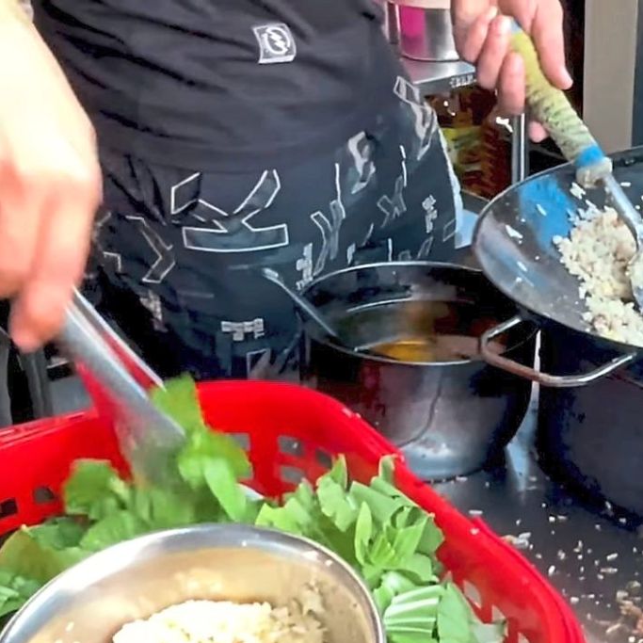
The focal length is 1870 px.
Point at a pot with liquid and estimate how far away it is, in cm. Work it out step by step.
Pixel: (420, 360)
Edge pixels: (324, 278), (510, 440)
Size in pixels = sqrt((510 - 324)^2 + (440 - 278)^2) = 247 px
Physical size ≈ 23.7 cm
Depth = focal length * physical size / size in pixels = 1870 * 23.7 / 247 = 179.4 cm
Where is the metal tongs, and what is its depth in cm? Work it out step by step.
Pixel: (120, 387)
Edge pixels: (71, 302), (167, 466)
Size in pixels = sqrt((167 - 71)^2 + (466 - 302)^2) = 190 px
Physical size ≈ 15.3 cm
Depth = focal length * physical size / size in pixels = 1870 * 15.3 / 190 = 150.6 cm
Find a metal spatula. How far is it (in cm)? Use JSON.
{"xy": [596, 168], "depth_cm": 189.8}
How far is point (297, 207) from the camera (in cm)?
195.1
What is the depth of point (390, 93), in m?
2.06
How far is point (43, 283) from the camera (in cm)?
133.4
